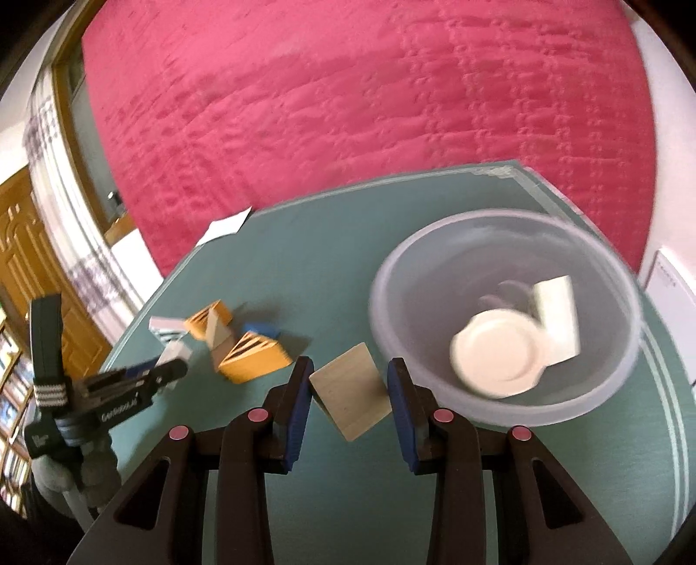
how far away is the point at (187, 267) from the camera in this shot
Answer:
510 mm
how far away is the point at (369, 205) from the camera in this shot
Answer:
432 mm
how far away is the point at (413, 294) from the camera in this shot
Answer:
231 mm
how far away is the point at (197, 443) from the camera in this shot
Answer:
65 mm
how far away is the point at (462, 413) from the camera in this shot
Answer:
118 mm
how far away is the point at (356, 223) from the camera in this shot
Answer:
394 mm
